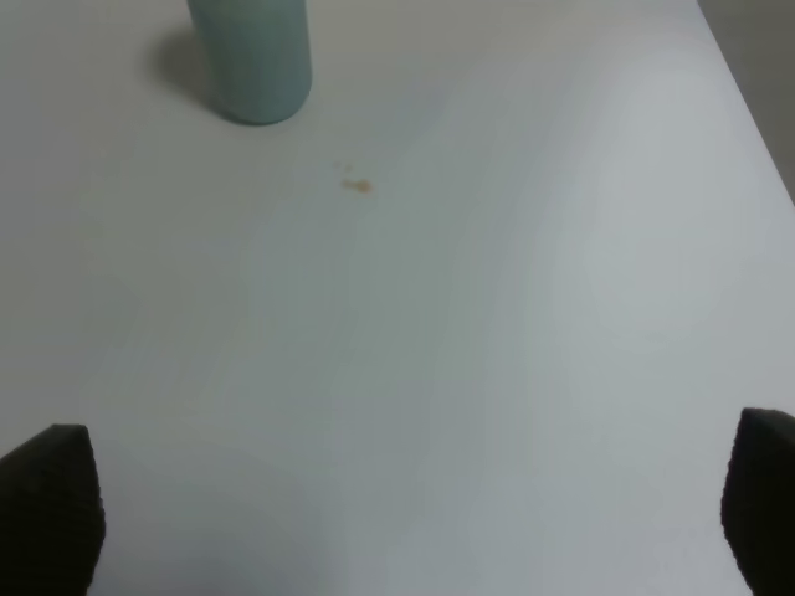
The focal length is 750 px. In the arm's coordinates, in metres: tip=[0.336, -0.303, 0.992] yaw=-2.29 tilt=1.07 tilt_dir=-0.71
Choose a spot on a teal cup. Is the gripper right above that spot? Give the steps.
Teal cup: at (252, 56)
Where the gripper would land: below the picture
Gap right in the picture: about -0.078 m
Gap up in the picture: about 0.330 m
Picture right, in the arm's axes = (cos(yaw), sin(yaw)) = (cos(-2.29), sin(-2.29)) = (-0.659, -0.752)
Picture up, in the arm's axes = (-sin(yaw), cos(yaw)) = (0.752, -0.659)
Move = gap right * picture right + gap up * picture up = -0.078 * (-0.659, -0.752) + 0.330 * (0.752, -0.659) = (0.300, -0.159) m
Goal = tip + move = (0.336, -0.303) + (0.300, -0.159) = (0.636, -0.462) m
Length of the move = sqrt(0.300^2 + (-0.159)^2) = 0.340 m
Lined up (within 0.02 m)? 0.340 >= 0.02, so no
